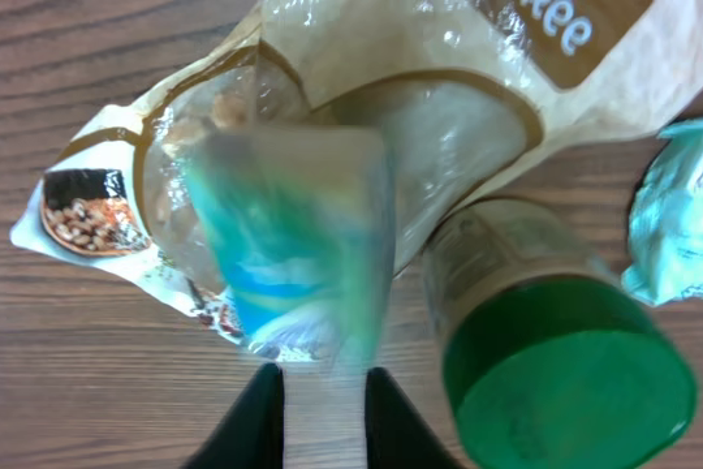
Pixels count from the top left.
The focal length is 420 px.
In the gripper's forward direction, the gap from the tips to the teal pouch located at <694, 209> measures 75 mm.
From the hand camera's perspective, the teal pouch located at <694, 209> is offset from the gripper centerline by 14 mm up.
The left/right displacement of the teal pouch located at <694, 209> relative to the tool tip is 133 mm right.
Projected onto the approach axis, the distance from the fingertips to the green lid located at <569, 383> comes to 16 mm.
